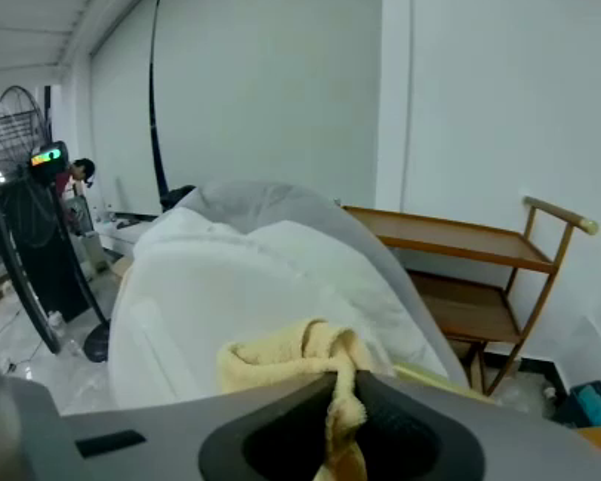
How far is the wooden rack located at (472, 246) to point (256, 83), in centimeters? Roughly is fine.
125 cm

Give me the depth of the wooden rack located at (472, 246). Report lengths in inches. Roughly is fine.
17 in

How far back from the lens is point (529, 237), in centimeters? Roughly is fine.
49 cm

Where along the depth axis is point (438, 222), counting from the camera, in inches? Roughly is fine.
25 in

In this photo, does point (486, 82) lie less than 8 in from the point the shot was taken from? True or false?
False

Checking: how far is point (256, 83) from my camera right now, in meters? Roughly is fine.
1.08 m

